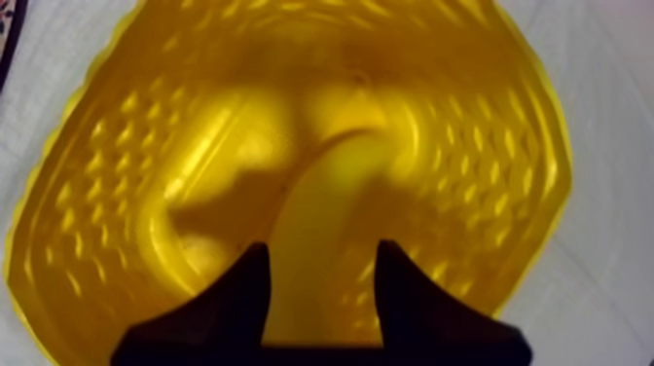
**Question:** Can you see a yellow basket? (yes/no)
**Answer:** yes

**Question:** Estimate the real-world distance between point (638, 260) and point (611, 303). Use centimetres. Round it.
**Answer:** 6 centimetres

